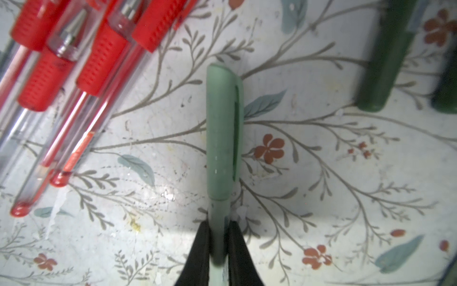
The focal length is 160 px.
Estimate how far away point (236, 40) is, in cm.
7.5
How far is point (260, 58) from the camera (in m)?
0.08
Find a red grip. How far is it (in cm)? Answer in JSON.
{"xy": [53, 68], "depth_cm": 7.2}
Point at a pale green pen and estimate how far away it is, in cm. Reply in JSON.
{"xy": [226, 135], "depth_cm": 7.9}
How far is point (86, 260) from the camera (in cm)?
10.7
